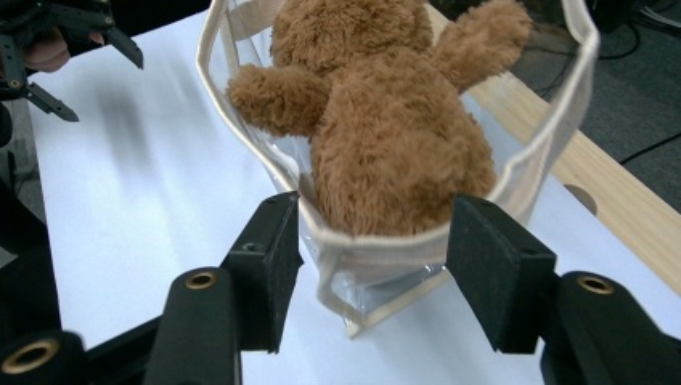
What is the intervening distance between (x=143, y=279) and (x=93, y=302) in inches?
1.94

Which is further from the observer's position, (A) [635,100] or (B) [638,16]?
(B) [638,16]

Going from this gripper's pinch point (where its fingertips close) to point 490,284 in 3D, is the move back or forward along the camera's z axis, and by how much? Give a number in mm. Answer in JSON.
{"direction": "back", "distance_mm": 33}

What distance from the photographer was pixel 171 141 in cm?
43.0

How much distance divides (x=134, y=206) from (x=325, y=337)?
0.257 metres

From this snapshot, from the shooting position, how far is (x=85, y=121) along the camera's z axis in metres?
0.455

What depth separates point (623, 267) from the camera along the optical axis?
0.323 m

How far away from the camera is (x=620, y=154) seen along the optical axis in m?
1.187

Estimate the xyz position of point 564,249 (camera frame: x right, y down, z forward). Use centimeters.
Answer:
(21.6, 5.5, 33.3)

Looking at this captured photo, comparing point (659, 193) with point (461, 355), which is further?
point (659, 193)

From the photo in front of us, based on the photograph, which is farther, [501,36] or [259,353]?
[259,353]

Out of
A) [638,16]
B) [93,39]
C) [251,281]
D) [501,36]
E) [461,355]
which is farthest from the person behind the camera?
[638,16]

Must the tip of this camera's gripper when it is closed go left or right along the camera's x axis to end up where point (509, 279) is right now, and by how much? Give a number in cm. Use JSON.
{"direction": "right", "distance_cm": 2.6}

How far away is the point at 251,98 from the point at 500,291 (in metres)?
0.178

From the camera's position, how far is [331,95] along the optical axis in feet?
0.723

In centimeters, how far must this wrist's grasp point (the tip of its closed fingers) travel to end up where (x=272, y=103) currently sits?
12.8

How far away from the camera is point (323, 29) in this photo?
236 millimetres

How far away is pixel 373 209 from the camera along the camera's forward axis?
0.631ft

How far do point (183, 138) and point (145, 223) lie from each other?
0.116 metres

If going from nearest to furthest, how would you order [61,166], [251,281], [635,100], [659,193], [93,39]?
[251,281] → [93,39] → [61,166] → [659,193] → [635,100]

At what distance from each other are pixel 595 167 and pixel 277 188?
0.363 m

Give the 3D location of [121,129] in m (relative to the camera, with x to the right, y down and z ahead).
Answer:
(-0.281, -0.081, 0.445)

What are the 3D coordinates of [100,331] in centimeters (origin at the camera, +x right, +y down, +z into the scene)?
(-22.4, 13.0, 32.3)

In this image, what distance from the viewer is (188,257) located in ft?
1.163

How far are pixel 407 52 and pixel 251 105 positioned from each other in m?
0.106

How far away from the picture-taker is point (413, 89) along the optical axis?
20.7 centimetres

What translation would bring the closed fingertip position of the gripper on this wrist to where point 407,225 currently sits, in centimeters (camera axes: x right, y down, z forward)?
(2.7, 1.1, 7.6)
